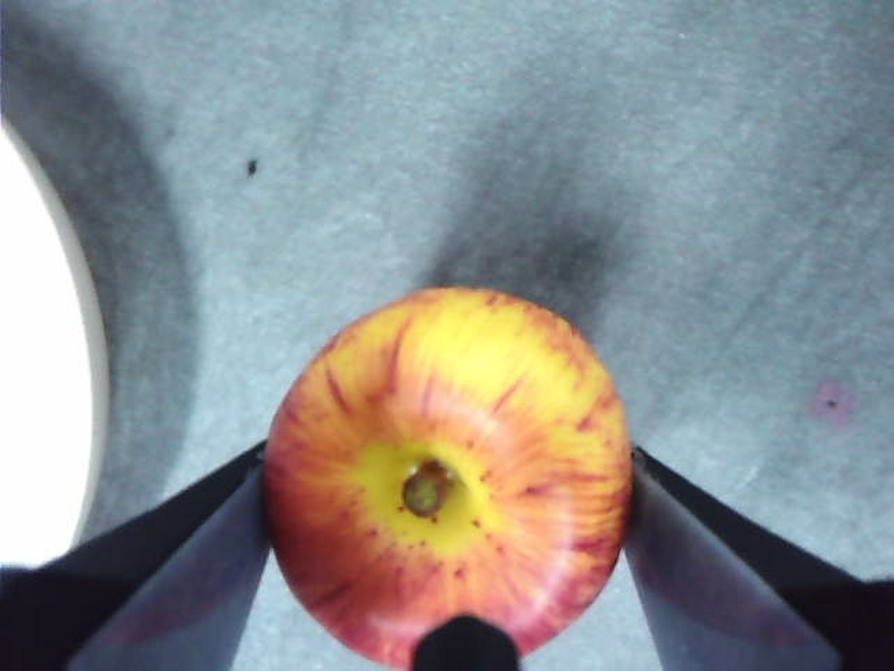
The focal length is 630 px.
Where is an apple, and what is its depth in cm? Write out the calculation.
Position in the image: (449, 475)
Endpoints: (265, 496), (629, 453)
Size in pixels = √((629 − 265)² + (496 − 453)²) = 367 px
Actual size ≈ 6.3 cm
Depth = focal length × actual size ÷ size in pixels = 630 × 6.3 ÷ 367 = 10.8 cm
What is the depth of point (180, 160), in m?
0.170
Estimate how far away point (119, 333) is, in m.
0.178
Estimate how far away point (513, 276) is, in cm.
16.4
